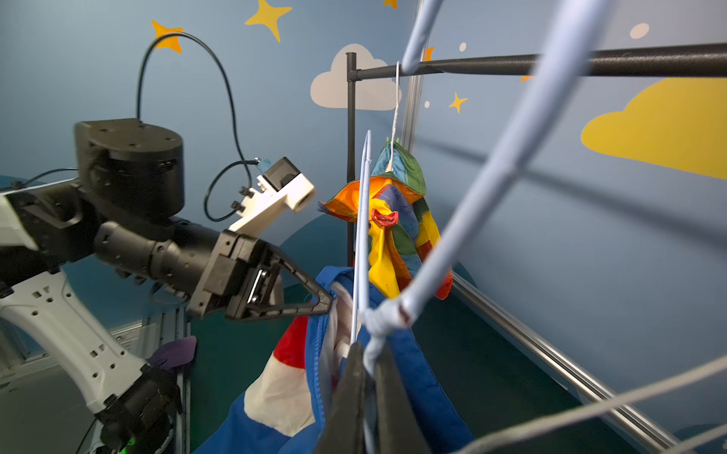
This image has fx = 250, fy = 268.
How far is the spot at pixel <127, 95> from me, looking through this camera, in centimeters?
Approximately 52.3cm.
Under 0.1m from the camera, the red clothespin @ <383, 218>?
No.
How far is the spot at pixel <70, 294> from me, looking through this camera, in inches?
Approximately 14.2in.
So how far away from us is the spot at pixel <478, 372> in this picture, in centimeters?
Approximately 61.3cm.
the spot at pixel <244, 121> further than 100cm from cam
No.
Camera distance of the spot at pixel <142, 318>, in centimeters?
Approximately 68.3cm.
